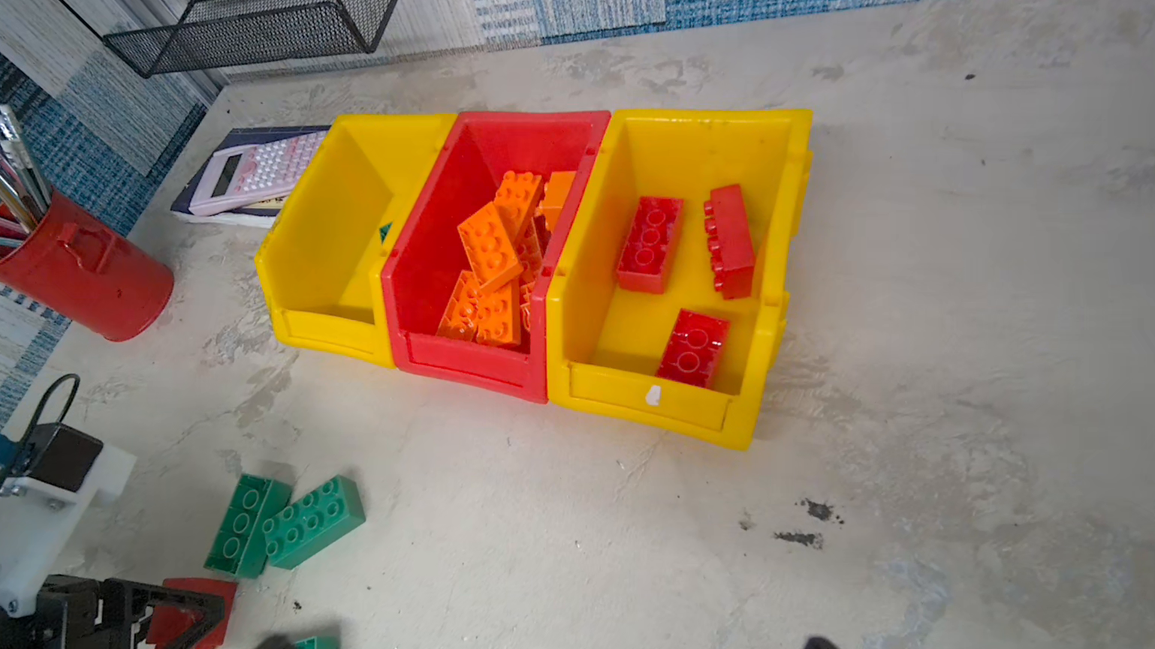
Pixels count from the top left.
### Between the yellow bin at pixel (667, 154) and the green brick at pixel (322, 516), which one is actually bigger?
the yellow bin

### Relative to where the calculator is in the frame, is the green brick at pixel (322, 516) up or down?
down

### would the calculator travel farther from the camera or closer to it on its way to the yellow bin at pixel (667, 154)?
closer

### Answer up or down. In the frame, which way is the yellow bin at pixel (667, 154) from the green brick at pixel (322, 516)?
up

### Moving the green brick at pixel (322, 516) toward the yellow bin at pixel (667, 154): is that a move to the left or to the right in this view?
right

